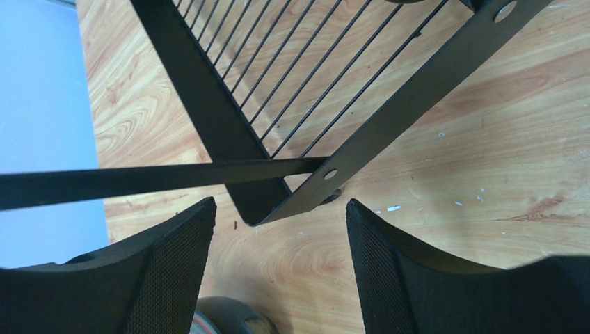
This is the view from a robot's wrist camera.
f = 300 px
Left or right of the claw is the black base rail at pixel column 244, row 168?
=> Left.
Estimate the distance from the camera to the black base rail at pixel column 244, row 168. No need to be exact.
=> 4 inches.
